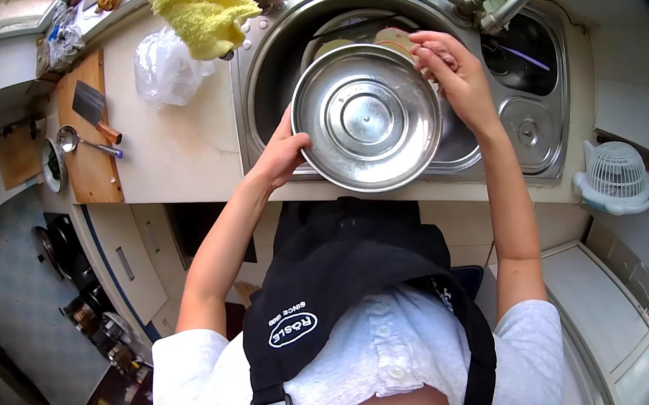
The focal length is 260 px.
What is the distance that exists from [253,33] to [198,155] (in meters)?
0.31

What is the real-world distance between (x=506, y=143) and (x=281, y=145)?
298 mm

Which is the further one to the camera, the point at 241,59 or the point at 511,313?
the point at 241,59

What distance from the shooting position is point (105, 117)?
0.50 metres

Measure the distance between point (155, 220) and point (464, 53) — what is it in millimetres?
1624

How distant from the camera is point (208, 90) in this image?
0.47m

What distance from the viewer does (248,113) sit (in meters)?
0.50

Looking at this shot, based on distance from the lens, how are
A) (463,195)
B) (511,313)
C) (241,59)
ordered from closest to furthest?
(511,313), (241,59), (463,195)

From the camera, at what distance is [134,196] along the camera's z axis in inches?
24.10

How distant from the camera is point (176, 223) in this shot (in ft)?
5.07

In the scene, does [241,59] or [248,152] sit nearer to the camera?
[241,59]

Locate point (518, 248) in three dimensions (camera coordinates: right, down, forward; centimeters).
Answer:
(26.2, 6.0, 26.6)

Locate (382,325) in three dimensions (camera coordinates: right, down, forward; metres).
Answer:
(0.047, 0.098, 0.183)

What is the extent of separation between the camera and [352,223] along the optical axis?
0.39 m

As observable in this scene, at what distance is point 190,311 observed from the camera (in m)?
0.30

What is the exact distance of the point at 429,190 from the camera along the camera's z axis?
52.1 centimetres

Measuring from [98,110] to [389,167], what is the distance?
2.544ft

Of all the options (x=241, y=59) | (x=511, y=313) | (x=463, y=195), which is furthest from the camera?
(x=463, y=195)

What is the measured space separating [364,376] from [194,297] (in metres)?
0.27

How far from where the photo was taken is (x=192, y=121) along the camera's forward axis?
1.684 ft

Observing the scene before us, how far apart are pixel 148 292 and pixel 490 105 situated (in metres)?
1.67

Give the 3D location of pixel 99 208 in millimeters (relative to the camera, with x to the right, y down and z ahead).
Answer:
(-1079, 20, 865)
